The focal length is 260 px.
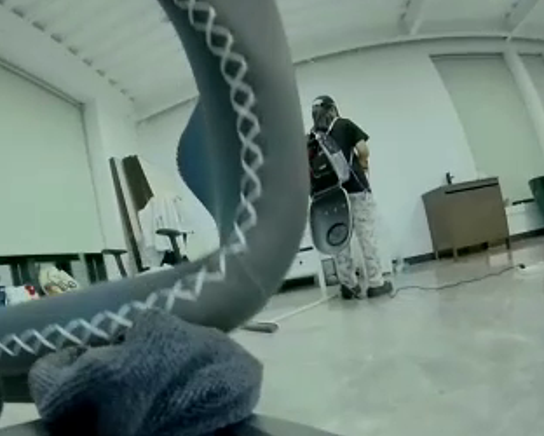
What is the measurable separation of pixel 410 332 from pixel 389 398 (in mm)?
560

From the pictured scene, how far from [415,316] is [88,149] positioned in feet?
10.82

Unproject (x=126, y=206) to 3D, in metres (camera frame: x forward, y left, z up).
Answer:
(2.496, 1.485, 0.174)

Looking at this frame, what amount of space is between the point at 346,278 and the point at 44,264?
8.039 feet

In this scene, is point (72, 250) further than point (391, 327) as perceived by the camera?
Yes

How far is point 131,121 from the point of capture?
3465 millimetres

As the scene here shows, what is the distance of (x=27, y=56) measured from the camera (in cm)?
163.7

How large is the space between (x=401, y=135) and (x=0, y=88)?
14.194ft

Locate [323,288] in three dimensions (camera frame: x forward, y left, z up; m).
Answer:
(2.680, -0.533, -0.682)

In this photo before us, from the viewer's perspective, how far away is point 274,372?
2.910 feet

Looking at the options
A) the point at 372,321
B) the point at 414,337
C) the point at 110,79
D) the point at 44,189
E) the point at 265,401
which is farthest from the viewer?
the point at 110,79

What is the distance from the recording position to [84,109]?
2603 mm

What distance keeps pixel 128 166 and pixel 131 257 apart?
1.03 metres

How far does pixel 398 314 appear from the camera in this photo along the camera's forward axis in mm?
1407

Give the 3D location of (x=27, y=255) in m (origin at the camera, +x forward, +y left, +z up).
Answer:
(1.392, 1.791, -0.194)

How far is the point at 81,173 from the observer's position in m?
2.33

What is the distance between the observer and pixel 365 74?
11.885 ft

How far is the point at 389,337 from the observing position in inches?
43.08

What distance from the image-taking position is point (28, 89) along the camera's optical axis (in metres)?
1.79

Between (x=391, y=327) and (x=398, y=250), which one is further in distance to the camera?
(x=398, y=250)

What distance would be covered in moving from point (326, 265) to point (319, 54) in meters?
2.70

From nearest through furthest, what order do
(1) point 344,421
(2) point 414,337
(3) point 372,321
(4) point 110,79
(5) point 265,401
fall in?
(1) point 344,421 → (5) point 265,401 → (2) point 414,337 → (3) point 372,321 → (4) point 110,79

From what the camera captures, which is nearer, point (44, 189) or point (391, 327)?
point (391, 327)
